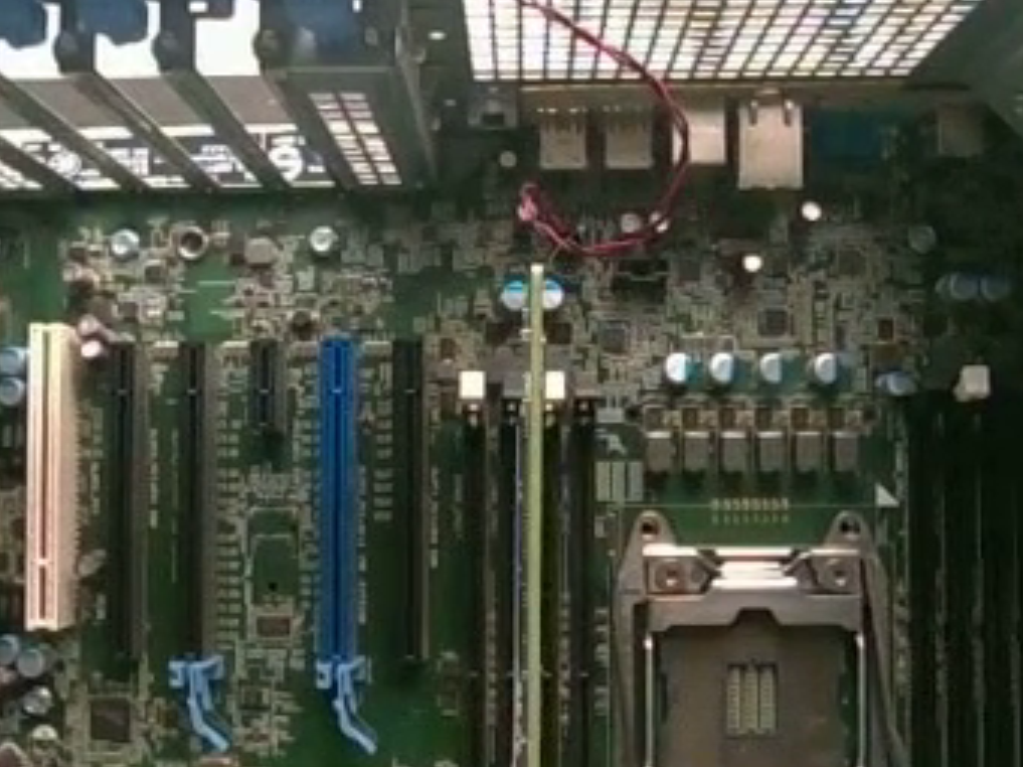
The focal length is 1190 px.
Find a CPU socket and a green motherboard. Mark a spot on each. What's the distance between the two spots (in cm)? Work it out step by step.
CPU socket: pixel (752, 653), depth: about 33.2 cm
Green motherboard: pixel (752, 375), depth: about 33.7 cm
Offset across the image: about 7.8 cm
Depth offset = 33.7 - 33.2 = 0.5 cm
Straight-line distance = sqrt(offset across the image^2 + depth offset^2) = sqrt(7.8^2 + 0.5^2) = 7.8 cm
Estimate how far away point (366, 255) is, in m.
0.345
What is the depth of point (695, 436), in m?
0.335
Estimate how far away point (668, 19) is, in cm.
26.6
